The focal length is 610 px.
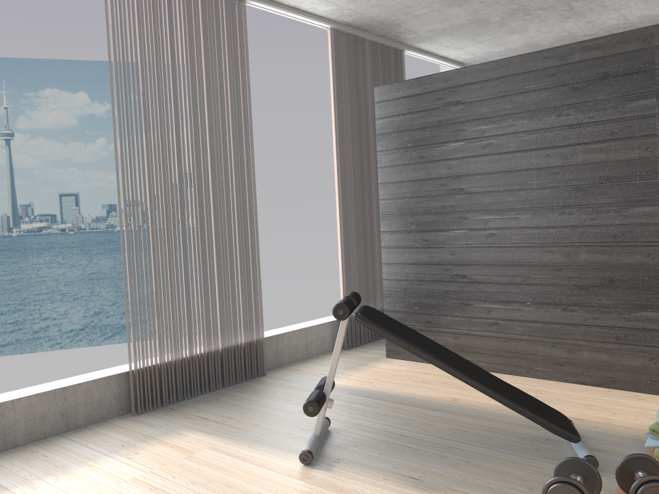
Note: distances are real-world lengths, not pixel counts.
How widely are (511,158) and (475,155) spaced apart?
0.27 metres

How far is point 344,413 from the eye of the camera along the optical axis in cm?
352

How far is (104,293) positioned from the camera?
31.6m

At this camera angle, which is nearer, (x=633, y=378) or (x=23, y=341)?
(x=633, y=378)

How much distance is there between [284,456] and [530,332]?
6.48 feet

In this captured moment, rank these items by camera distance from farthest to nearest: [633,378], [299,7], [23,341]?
[23,341] → [299,7] → [633,378]

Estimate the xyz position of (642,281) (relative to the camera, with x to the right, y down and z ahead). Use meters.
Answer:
(1.85, 0.21, 3.58)

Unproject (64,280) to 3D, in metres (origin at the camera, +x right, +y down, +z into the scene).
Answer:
(-13.51, 1.71, 30.95)

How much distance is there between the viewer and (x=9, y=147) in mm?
29960

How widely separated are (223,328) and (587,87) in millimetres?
2827

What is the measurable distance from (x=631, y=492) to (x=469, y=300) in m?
2.25

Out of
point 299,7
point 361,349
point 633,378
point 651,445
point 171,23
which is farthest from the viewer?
point 361,349

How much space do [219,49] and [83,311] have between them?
30.0m

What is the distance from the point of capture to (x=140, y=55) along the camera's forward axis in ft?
12.2

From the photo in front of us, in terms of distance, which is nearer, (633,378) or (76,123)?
(633,378)

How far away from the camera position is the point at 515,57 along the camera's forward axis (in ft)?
13.1

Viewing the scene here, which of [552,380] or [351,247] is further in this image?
[351,247]

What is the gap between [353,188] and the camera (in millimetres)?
5303

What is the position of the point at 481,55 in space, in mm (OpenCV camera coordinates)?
(1593, -2011, 6354)

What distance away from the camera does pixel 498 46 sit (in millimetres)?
6065

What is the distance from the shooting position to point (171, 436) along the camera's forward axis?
3.28 meters

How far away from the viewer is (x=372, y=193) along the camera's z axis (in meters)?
5.50

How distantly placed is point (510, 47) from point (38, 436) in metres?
5.37
